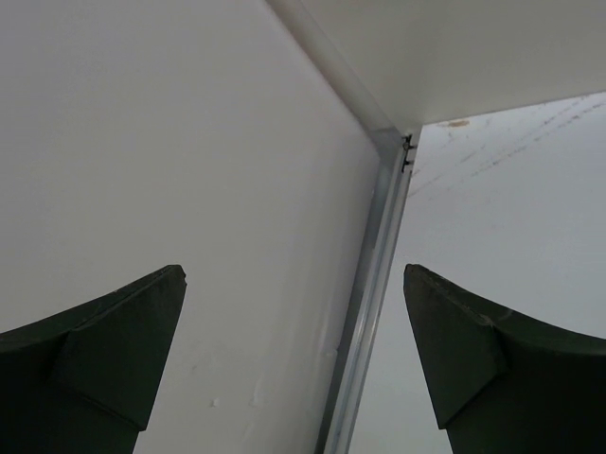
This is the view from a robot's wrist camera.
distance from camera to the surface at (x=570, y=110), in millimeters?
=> 451mm.
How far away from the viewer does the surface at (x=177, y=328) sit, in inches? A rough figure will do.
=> 14in.
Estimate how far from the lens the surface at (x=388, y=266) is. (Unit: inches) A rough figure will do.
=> 21in.
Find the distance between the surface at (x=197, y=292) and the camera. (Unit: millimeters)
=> 384mm.
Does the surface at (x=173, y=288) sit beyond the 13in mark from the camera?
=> No.
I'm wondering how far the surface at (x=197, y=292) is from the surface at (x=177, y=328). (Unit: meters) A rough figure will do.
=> 0.04m.
